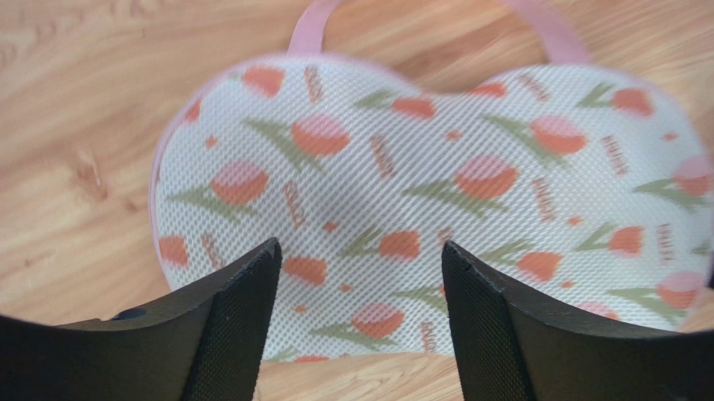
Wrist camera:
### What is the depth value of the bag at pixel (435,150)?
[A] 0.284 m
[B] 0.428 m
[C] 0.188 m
[C]

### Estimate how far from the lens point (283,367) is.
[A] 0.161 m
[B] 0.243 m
[B]

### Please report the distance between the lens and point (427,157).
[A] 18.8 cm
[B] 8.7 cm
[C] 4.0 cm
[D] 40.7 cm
[A]

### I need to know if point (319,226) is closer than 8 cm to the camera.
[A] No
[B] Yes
[A]

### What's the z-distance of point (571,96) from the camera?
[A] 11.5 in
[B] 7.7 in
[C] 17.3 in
[B]

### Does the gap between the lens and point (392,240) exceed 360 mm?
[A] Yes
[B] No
[B]

